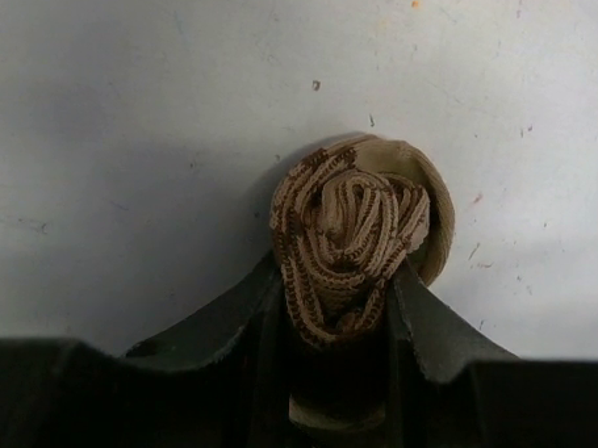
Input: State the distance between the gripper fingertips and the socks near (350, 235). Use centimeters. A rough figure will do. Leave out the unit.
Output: 2
